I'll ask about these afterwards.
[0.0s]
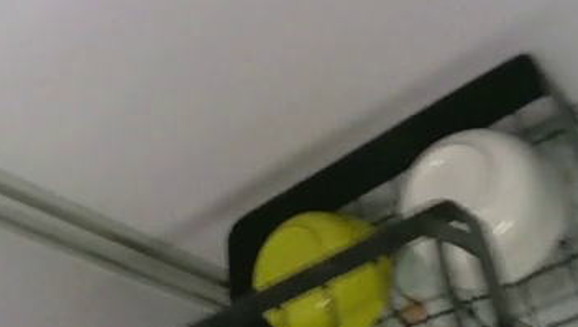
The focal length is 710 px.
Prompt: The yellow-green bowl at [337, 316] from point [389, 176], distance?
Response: The distance is about 121 mm.

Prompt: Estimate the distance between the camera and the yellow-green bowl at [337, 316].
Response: Roughly 516 mm.

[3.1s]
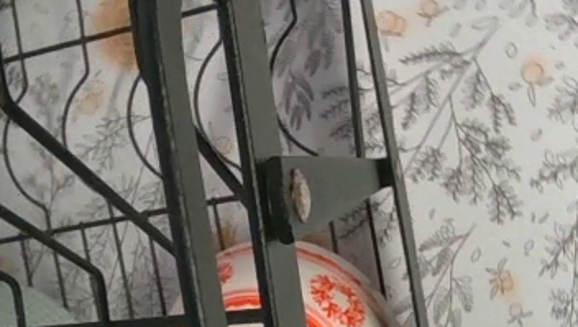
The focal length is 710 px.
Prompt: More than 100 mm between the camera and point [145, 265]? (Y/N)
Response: Y

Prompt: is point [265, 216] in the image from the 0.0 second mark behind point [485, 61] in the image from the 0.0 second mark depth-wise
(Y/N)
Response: Y

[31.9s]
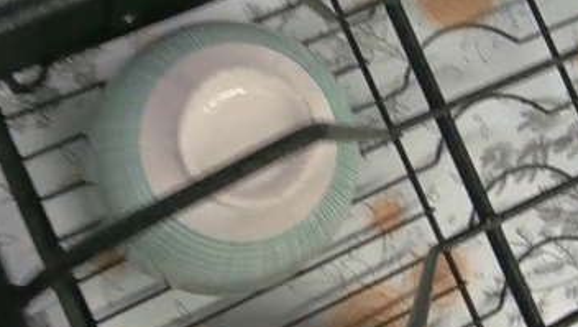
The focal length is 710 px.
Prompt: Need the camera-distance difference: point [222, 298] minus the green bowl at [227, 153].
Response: Point [222, 298] sits 70 mm further back.

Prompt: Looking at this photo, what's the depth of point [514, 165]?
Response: About 355 mm from the camera.

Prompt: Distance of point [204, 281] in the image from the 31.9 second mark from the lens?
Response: 260 mm or so.

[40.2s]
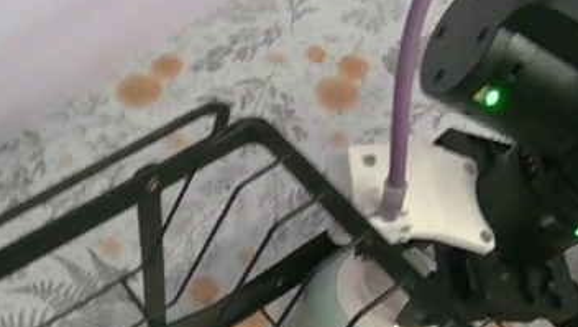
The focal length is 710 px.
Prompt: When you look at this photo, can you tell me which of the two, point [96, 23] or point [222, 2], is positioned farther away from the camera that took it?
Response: Point [222, 2], I'd say.

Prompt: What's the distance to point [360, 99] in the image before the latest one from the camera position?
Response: Roughly 339 mm.

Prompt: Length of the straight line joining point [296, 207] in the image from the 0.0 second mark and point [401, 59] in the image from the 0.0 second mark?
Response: 172 mm

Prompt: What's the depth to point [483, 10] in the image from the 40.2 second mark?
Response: I'd say 282 mm.

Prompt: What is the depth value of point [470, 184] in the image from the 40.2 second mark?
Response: 369 mm from the camera.

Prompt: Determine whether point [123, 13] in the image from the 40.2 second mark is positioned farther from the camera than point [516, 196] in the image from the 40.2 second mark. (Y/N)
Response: Y

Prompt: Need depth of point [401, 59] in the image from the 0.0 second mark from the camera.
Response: Looks like 471 mm.

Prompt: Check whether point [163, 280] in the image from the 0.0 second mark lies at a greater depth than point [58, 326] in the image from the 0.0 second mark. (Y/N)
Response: Y

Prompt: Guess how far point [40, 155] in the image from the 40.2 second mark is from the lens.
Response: The camera is 586 mm from point [40, 155] in the image from the 40.2 second mark.

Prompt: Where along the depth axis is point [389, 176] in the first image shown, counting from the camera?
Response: It's about 568 mm away.

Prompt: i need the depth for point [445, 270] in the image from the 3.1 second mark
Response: It's about 336 mm away.

